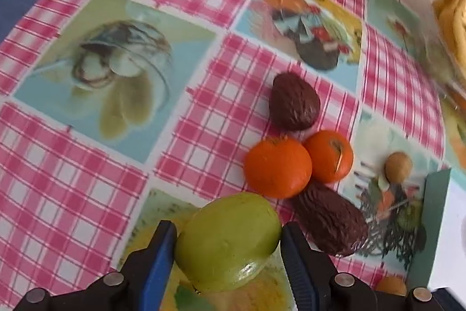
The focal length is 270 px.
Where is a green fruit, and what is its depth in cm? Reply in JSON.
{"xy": [232, 236], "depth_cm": 10.2}
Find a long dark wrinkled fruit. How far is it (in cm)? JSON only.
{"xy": [337, 228], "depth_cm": 14.6}
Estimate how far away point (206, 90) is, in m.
0.181
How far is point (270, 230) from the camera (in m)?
0.108
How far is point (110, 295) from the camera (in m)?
0.066
